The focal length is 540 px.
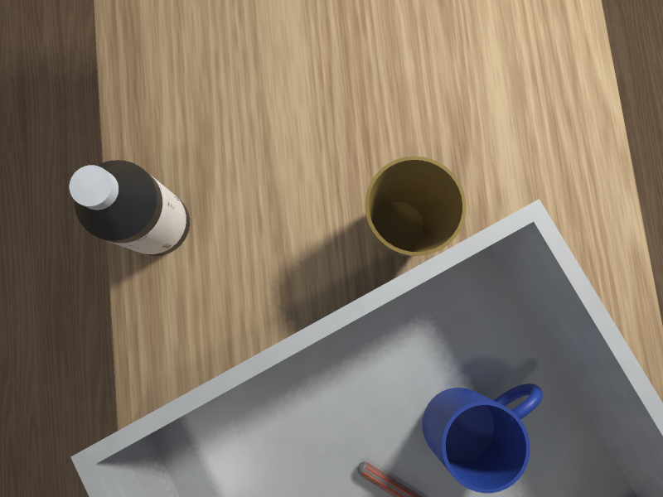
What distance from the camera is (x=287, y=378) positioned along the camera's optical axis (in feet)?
1.677

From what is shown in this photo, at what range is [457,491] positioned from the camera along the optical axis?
0.500 m

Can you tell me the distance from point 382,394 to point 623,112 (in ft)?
4.078

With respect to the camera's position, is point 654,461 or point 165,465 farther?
point 165,465

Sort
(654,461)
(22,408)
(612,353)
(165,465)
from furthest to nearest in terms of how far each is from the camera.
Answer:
1. (22,408)
2. (165,465)
3. (654,461)
4. (612,353)

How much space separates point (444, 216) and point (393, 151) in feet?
0.359

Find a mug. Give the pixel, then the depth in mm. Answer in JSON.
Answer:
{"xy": [481, 436], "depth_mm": 503}

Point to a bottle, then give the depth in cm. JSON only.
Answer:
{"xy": [128, 208], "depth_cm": 40.7}

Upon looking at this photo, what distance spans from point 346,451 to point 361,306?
178 mm

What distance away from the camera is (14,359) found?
4.250 feet

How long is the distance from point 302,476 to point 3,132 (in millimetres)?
1293

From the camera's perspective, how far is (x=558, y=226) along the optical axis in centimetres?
53.7

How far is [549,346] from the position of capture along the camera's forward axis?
0.516 metres

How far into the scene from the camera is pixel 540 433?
508 millimetres

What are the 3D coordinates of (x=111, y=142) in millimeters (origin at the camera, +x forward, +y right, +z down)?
(542, -223, -108)

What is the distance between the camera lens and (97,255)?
1331 mm

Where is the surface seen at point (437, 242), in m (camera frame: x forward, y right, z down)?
(0.454, 0.090, -0.005)

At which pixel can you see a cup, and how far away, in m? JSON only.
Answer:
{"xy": [414, 207], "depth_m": 0.531}

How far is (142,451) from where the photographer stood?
18.51 inches

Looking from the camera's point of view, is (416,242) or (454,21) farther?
(454,21)
